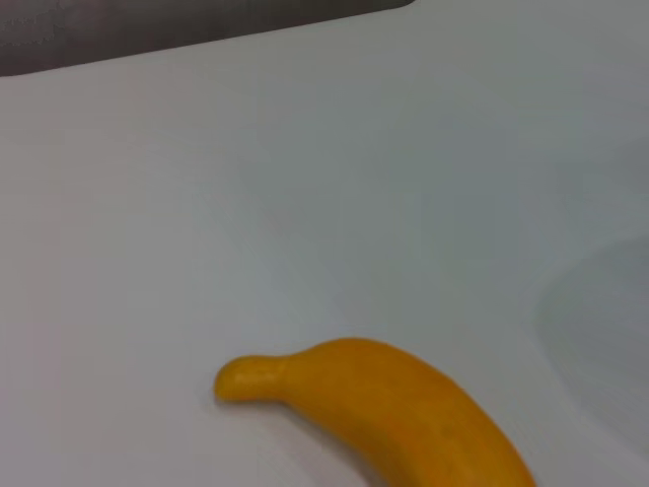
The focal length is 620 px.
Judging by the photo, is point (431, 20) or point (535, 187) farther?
point (431, 20)

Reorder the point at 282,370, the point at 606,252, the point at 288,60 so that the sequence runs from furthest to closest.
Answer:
the point at 288,60 → the point at 606,252 → the point at 282,370

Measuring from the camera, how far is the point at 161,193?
0.31 m

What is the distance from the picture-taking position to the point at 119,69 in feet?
1.32

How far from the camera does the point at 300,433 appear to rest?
0.21 meters

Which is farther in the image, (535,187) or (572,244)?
(535,187)

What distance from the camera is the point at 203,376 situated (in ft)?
0.75

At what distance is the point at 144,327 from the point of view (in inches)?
9.67

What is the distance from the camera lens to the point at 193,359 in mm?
235

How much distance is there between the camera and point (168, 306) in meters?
0.25

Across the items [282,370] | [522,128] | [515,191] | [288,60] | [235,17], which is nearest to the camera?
[282,370]

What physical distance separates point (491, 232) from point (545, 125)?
110mm

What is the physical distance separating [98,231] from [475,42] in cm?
30.4

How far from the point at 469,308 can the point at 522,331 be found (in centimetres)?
2.3

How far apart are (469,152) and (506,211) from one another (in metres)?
0.05

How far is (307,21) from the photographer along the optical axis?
492 mm

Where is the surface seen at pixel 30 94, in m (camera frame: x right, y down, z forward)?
(-0.172, -0.091, 0.374)

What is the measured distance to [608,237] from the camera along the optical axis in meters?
0.30

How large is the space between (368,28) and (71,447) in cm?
36.2

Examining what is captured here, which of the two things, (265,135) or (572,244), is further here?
(265,135)

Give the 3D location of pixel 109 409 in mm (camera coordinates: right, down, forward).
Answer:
(-73, 57, 218)

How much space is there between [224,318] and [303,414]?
5.9 cm

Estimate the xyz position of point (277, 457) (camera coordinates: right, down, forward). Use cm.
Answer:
(-1.3, 7.0, 20.7)
